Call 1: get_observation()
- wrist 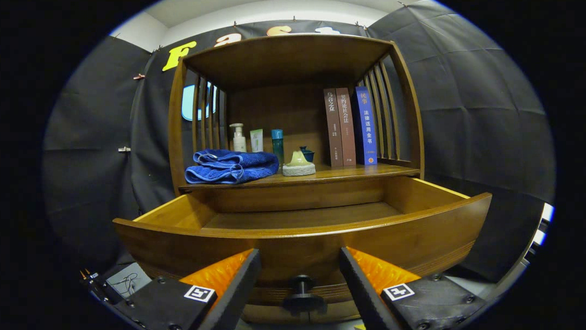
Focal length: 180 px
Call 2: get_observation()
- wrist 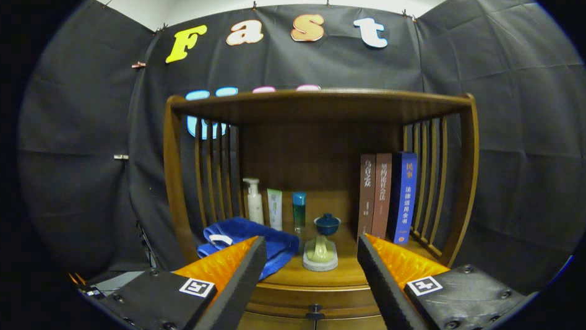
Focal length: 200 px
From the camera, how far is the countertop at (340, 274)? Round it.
34 centimetres
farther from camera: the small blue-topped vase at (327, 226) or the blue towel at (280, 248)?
the small blue-topped vase
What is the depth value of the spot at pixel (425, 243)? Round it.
37 centimetres
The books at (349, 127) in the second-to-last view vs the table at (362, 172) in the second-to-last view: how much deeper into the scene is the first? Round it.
13 centimetres
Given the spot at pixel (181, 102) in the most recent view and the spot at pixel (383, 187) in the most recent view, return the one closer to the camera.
the spot at pixel (181, 102) in the most recent view
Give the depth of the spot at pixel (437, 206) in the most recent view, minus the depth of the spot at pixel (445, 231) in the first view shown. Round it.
21 centimetres
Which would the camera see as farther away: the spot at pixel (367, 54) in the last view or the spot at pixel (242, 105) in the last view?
the spot at pixel (367, 54) in the last view
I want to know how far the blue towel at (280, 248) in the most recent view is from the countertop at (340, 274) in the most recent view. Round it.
14 centimetres
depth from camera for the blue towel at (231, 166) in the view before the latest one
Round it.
34 centimetres
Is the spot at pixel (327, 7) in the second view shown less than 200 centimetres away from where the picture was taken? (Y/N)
Y
